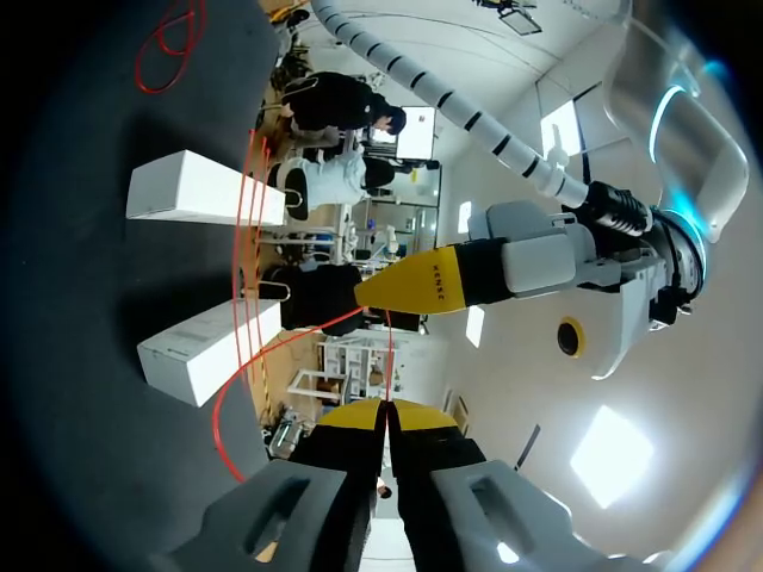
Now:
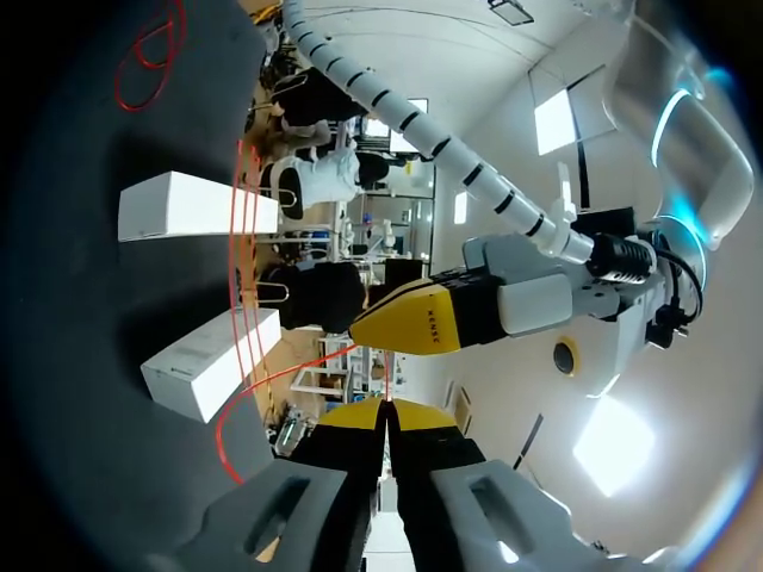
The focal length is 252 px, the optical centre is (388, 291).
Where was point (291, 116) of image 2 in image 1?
[300, 118]
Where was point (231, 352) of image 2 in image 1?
[230, 337]
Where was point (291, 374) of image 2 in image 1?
[289, 376]
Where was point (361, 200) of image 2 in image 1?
[366, 206]
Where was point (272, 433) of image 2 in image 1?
[267, 433]
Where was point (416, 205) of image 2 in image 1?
[420, 213]
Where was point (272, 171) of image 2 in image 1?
[279, 170]
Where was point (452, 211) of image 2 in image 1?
[456, 220]
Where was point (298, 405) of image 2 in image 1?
[294, 408]
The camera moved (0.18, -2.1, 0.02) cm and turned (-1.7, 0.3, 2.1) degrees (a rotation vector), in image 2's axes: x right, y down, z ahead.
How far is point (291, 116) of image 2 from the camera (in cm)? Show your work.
In image 1: (300, 118)
Lens distortion: too large to triangulate
Depth by eye: about 125.7 cm
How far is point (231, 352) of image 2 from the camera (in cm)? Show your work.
In image 1: (230, 337)
Lens distortion: too large to triangulate
Depth by eye: about 29.1 cm
